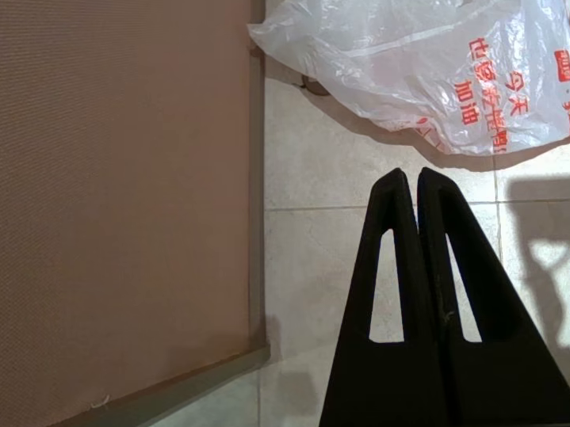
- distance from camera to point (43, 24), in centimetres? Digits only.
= 31.8
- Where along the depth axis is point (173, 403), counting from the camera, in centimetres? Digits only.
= 42.9
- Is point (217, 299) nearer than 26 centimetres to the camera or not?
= No
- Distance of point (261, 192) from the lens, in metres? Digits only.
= 0.682
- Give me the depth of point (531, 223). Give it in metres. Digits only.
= 0.623
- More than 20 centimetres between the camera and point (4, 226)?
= Yes
